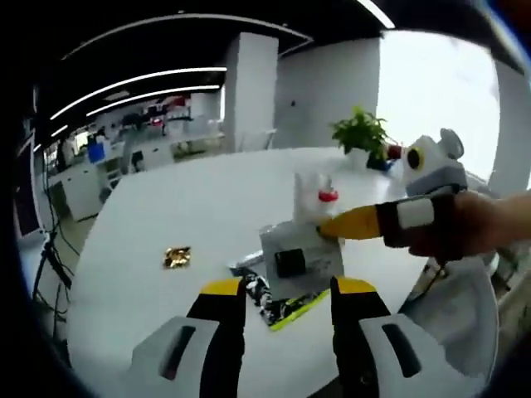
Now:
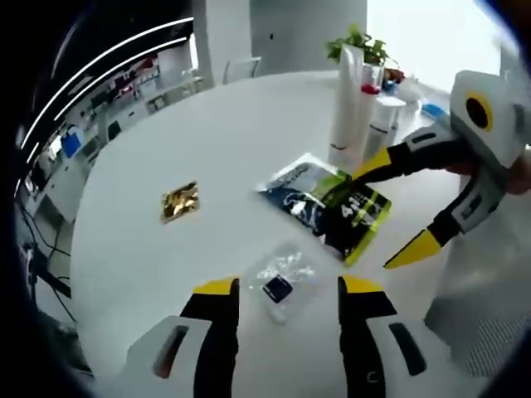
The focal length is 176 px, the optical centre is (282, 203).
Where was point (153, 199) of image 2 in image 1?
[158, 249]
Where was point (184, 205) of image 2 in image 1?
[179, 261]
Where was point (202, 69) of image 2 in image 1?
[225, 125]
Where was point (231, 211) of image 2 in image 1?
[208, 275]
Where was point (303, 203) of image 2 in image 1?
[256, 282]
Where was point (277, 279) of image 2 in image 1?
hidden
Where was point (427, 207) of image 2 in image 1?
hidden
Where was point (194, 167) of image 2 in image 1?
[192, 235]
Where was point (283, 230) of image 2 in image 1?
hidden
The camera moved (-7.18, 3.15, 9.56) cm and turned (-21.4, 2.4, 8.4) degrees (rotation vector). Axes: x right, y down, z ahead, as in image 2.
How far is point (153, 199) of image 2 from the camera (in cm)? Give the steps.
In image 1: (158, 249)
Lens distortion: too large to triangulate
Depth by eye ≈ 24.2 cm
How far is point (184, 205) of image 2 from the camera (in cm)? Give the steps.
In image 1: (179, 261)
Lens distortion: too large to triangulate
Depth by eye ≈ 23.1 cm
